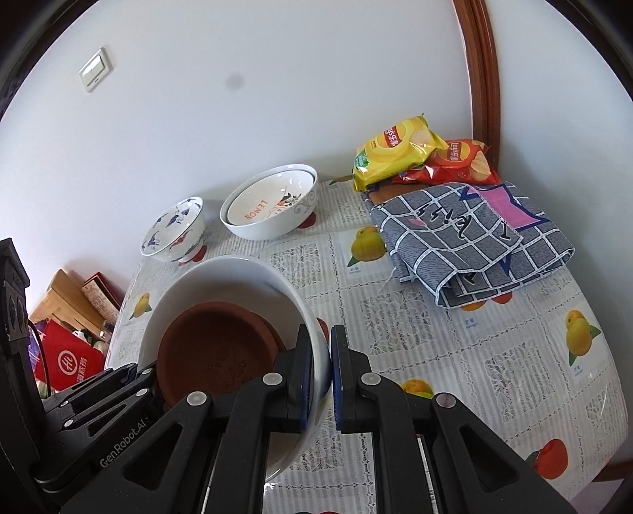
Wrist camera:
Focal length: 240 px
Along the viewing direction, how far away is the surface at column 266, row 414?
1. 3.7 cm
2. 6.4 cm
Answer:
2.
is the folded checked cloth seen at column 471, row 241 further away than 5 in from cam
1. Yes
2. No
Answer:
1.
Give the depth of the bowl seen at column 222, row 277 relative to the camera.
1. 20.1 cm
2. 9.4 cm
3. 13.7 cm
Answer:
3.
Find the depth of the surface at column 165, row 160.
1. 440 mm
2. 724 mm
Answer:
1.
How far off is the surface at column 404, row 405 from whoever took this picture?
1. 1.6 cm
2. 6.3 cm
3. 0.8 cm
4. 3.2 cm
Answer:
2.
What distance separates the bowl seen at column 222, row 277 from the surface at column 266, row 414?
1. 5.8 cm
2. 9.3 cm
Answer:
2.
